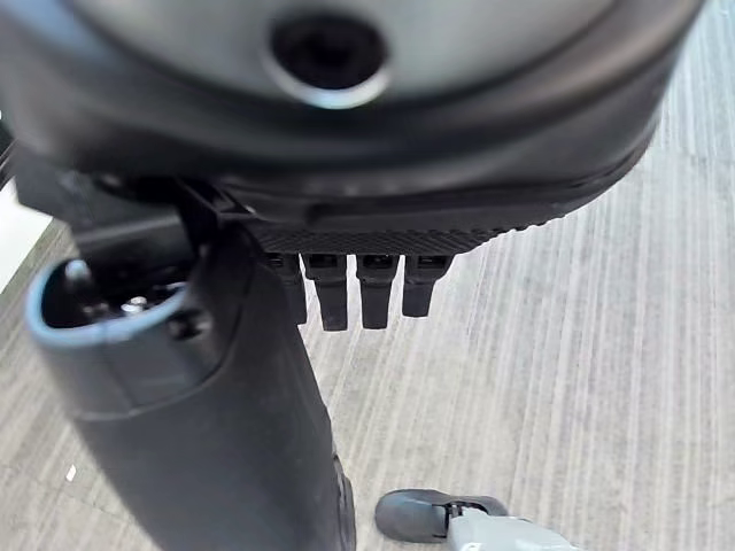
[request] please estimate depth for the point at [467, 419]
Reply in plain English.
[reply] The point at [467, 419] lies at roughly 54.4 cm from the camera.
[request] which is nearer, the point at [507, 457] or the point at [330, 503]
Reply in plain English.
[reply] Of the point at [507, 457] and the point at [330, 503], the camera is closer to the point at [330, 503].
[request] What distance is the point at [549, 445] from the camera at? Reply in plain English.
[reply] The point at [549, 445] lies at roughly 52.0 cm from the camera.
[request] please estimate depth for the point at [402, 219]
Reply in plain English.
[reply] The point at [402, 219] sits 7.2 cm from the camera.
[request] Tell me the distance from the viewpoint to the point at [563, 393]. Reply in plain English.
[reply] The point at [563, 393] has a depth from the camera of 53.7 cm.
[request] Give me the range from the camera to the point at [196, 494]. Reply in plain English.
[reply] Seen from the camera, the point at [196, 494] lies at a depth of 6.3 cm.
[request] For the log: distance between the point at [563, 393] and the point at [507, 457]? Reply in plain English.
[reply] The point at [563, 393] and the point at [507, 457] are 13.3 cm apart.
